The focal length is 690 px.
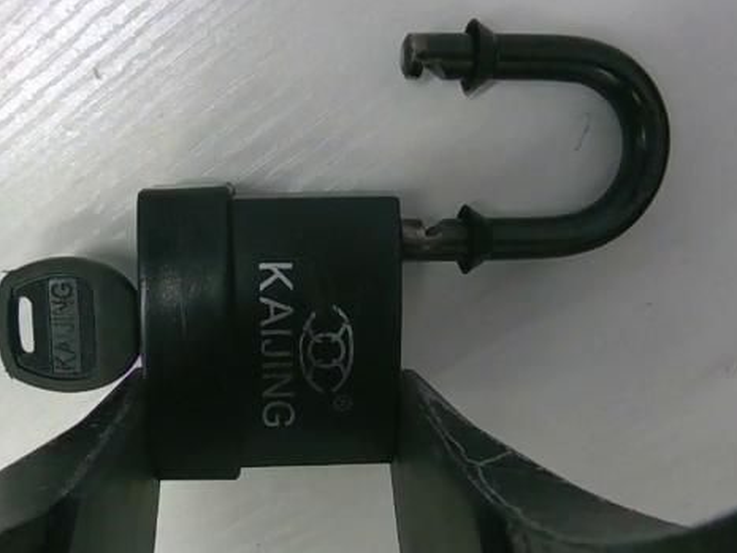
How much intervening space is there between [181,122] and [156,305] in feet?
0.136

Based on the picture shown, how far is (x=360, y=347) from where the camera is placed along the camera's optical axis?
0.125m

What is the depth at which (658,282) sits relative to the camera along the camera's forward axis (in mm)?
154

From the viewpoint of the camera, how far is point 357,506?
0.163 m

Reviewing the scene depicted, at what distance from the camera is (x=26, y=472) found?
3.27 inches

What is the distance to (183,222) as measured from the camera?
118mm

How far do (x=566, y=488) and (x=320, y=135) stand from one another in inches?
3.31

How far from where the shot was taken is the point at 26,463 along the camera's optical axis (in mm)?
87

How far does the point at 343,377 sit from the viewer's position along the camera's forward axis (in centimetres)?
12.5

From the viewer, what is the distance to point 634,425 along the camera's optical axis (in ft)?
0.533

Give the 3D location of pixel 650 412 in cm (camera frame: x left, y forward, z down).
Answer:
(-6.3, 16.2, 3.1)

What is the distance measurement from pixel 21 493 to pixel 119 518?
1.9 cm

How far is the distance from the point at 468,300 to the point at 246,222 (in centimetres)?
5.5

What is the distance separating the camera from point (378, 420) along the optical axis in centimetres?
12.8

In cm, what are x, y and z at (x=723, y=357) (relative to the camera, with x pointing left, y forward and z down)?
(-7.7, 16.0, 1.8)

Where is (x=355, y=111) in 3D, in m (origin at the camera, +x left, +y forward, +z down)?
(0.003, 0.140, -0.033)

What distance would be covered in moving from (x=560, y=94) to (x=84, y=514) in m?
0.116

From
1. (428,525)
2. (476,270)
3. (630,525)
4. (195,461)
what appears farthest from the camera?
(476,270)

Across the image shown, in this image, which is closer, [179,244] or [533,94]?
[179,244]

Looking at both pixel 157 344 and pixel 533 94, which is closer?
pixel 157 344

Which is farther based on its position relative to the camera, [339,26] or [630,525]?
[339,26]

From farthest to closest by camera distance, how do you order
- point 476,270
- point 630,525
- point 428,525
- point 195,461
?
point 476,270
point 195,461
point 428,525
point 630,525
